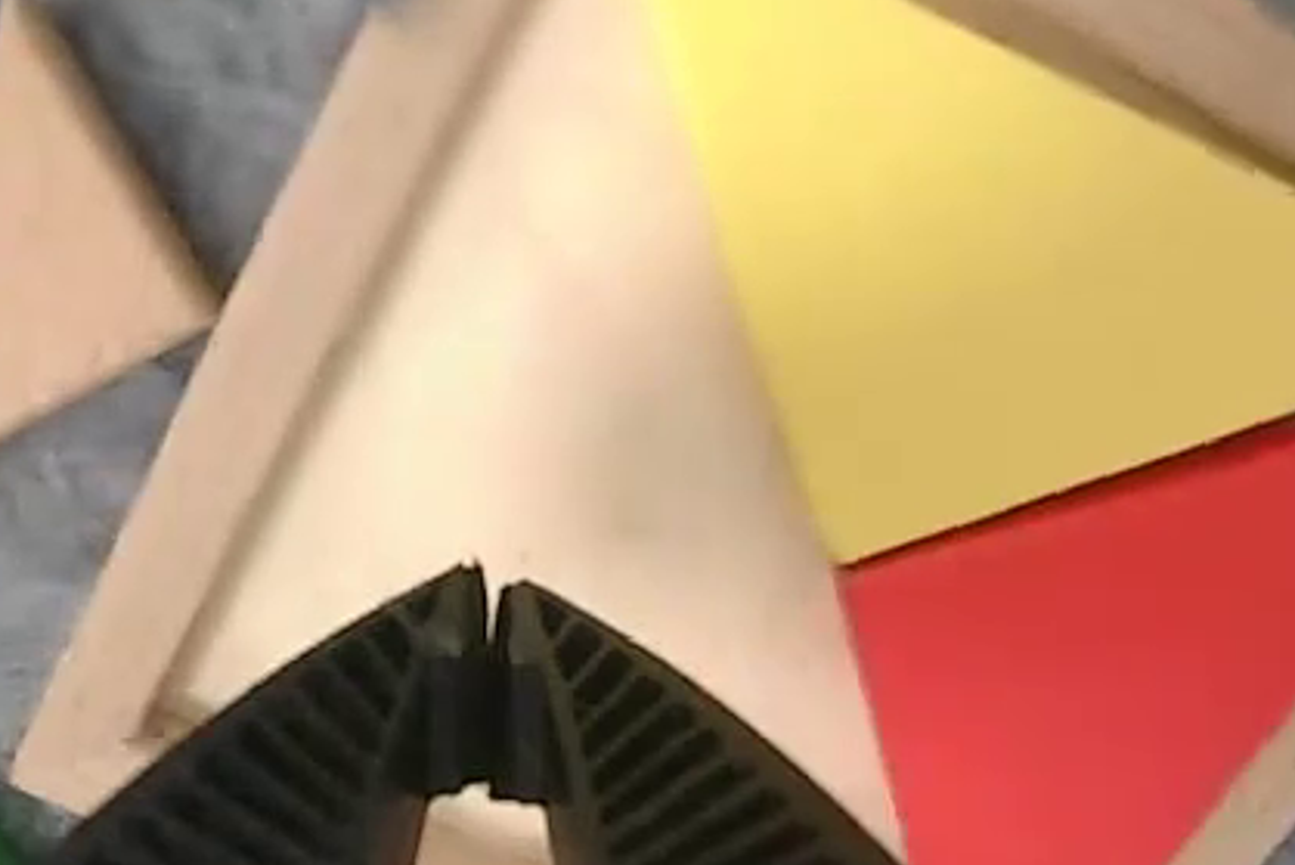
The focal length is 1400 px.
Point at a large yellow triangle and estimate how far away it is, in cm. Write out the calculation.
Pixel: (968, 255)
Opposite edges: (838, 556), (1069, 79)
Span in the image = sqrt((1069 - 838)**2 + (556 - 79)**2) = 530 px
True span ~ 5.1 cm
Depth = focal length * true span / span in the image = 1400 * 5.1 / 530 = 13.5 cm
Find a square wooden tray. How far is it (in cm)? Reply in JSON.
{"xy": [329, 255], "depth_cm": 13.5}
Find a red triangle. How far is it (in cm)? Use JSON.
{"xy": [1119, 683], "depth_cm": 14.7}
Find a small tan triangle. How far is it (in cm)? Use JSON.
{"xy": [35, 255], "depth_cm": 13.1}
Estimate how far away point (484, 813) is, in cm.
15.8
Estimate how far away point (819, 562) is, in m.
0.148
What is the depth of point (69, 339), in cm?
13.3
